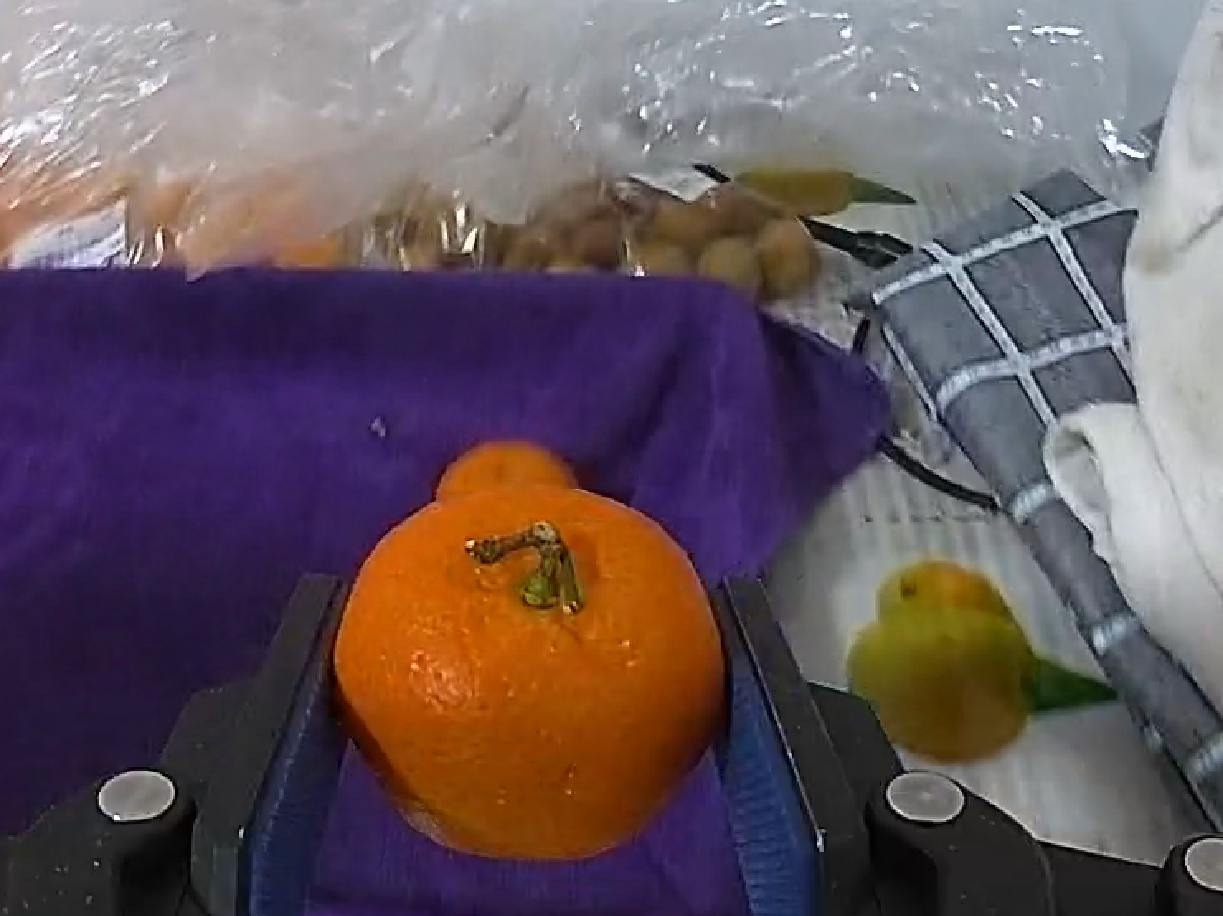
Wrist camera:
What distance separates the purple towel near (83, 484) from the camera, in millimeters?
It's about 300 mm away.
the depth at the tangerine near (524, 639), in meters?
It's roughly 0.092 m from the lens.
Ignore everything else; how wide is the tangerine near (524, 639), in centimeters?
Close to 3.9 cm.
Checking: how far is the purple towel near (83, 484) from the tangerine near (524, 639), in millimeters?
approx 253 mm
